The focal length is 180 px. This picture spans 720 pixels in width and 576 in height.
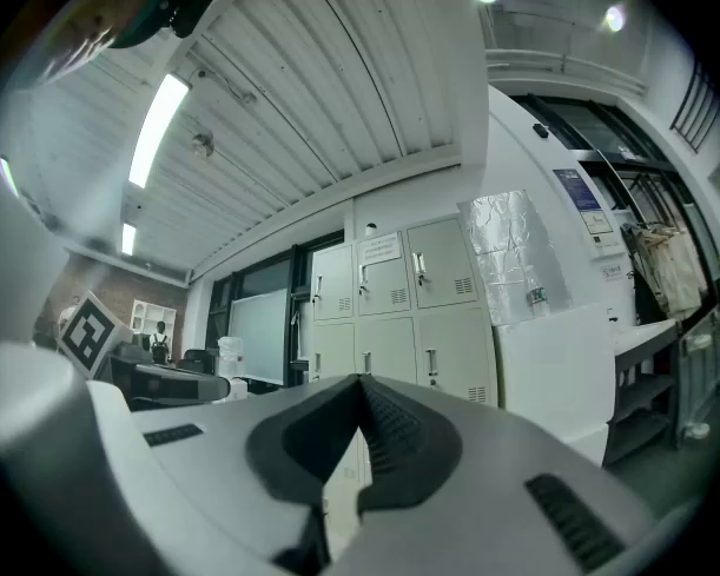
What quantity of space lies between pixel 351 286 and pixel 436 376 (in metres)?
0.591

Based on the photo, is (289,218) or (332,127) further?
(289,218)

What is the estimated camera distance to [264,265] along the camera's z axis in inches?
108.74

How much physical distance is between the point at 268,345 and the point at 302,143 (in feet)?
7.909

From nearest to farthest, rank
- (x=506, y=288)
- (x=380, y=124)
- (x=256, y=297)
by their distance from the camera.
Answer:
(x=506, y=288), (x=380, y=124), (x=256, y=297)

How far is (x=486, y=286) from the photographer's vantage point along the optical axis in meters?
0.710

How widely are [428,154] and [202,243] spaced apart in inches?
143.70

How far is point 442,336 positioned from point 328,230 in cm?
187.7

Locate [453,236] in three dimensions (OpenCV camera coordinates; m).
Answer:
(0.443, -0.248, 0.778)

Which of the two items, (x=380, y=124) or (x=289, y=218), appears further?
(x=289, y=218)

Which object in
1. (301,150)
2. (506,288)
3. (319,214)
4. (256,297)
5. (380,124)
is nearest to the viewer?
(506,288)

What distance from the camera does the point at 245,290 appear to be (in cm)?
293.2

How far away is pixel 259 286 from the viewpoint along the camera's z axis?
8.958ft

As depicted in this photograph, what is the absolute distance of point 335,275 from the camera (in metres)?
1.020

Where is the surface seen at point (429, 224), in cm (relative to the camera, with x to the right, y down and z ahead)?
(35.3, -32.4, 84.6)

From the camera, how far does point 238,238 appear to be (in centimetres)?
258.0

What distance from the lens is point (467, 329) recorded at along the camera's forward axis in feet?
2.136

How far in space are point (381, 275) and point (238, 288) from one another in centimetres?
326.7

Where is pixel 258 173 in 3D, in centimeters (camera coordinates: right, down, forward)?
(-106.9, -121.1, 155.4)

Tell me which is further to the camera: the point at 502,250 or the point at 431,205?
the point at 431,205

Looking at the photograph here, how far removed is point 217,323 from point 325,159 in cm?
356.1

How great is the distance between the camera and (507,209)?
73.7cm

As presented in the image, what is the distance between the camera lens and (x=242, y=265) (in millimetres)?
2885
